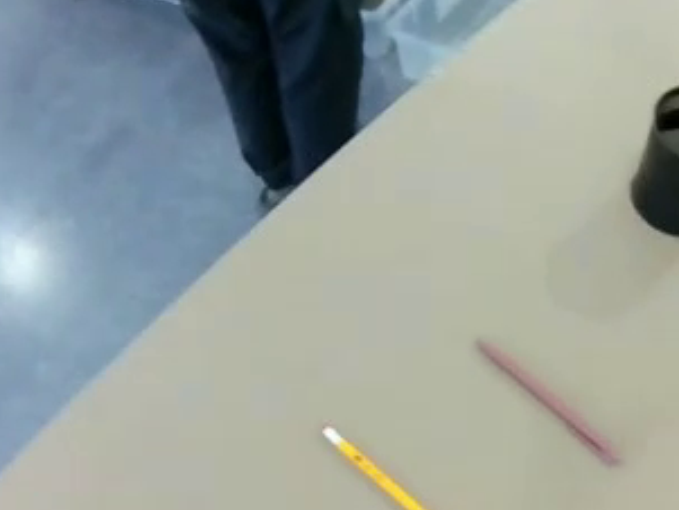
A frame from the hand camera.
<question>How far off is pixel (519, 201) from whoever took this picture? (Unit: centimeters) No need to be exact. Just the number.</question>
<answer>69</answer>
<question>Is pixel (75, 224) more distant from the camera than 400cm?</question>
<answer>no</answer>
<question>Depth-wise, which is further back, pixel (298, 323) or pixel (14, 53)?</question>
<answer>pixel (14, 53)</answer>
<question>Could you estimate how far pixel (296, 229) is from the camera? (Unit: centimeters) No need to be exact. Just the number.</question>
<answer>70</answer>
